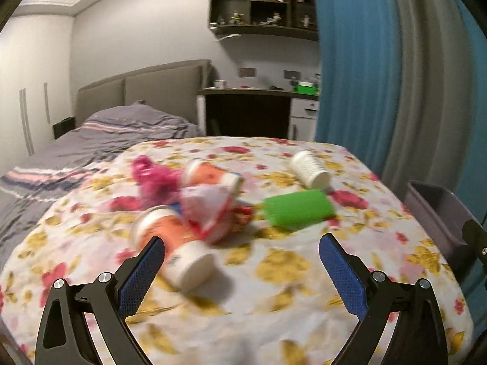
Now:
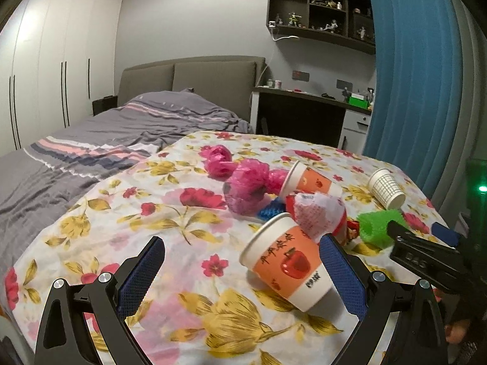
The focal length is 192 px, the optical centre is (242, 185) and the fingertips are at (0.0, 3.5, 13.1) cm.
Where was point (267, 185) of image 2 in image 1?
[168, 185]
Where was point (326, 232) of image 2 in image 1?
[209, 218]
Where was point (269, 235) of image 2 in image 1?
[144, 225]
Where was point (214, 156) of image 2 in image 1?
[136, 166]
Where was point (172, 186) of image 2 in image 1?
[107, 197]
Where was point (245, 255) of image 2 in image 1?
[134, 244]
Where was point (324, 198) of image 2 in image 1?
[206, 189]
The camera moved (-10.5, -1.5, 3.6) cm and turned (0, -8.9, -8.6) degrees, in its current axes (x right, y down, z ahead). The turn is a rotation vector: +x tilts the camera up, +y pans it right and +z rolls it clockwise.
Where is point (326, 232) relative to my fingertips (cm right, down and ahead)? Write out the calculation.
In image 1: (209, 218)
Lens distortion: too large to triangulate
Estimated depth ≈ 19.9 cm
Right of the camera ≈ 9.7 cm
Down from the camera ≈ 5.4 cm
Offset = (right, down, depth) - fingertips = (9.7, 5.4, 19.9) - (0.0, 3.5, 13.1) = (9.7, 1.9, 6.8) cm
Between the fingers? no
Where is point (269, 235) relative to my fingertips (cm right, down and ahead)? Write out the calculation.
In image 1: (144, 225)
Lens distortion: too large to triangulate
Estimated depth ≈ 15.9 cm
Right of the camera ≈ 2.4 cm
Down from the camera ≈ 4.3 cm
Offset = (right, down, depth) - fingertips = (2.4, 4.3, 15.9) - (0.0, 3.5, 13.1) = (2.4, 0.8, 2.8) cm
Between the fingers? no
